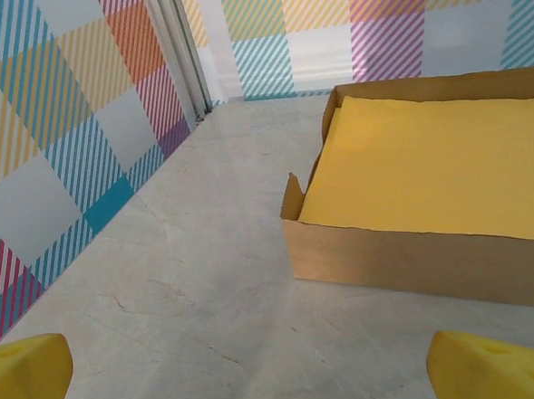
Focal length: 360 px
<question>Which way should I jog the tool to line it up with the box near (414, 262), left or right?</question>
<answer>right</answer>
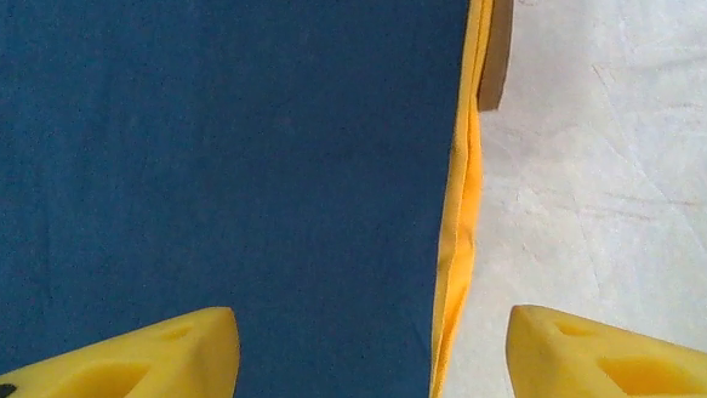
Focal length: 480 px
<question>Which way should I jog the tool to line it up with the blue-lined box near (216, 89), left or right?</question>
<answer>left</answer>
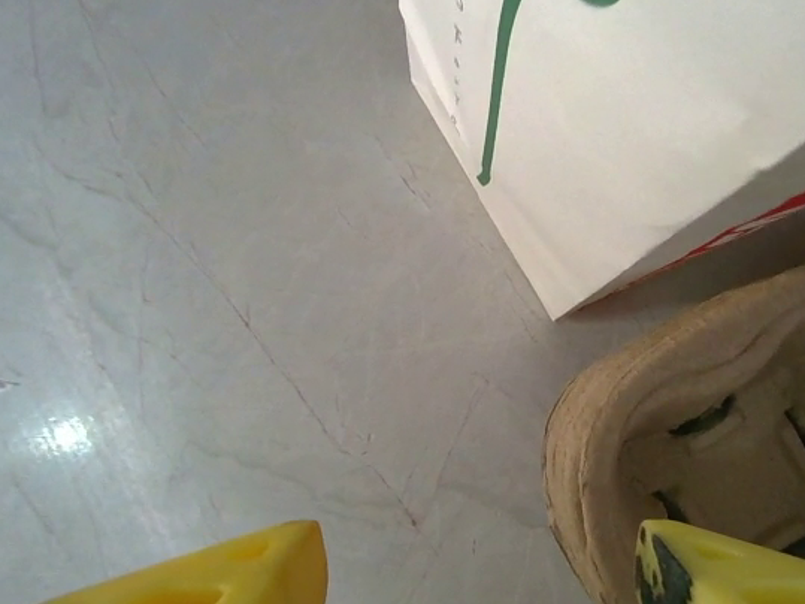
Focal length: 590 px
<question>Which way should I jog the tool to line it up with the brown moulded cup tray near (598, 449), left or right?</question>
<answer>right</answer>
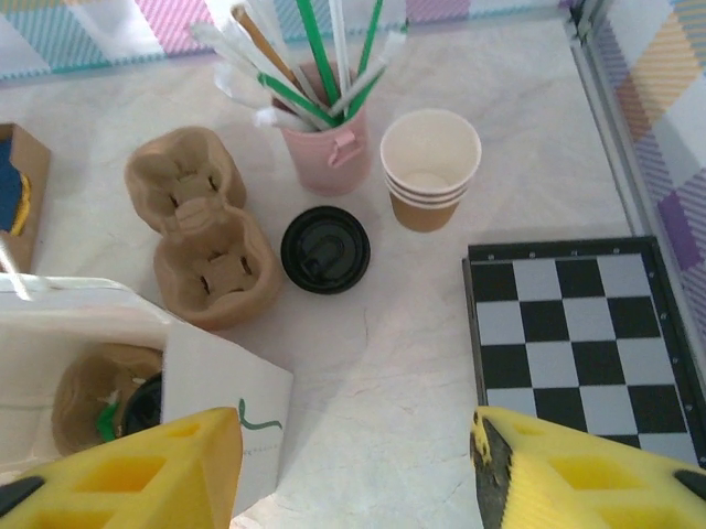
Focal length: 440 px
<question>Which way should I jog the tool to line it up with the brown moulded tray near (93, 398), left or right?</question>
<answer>left</answer>
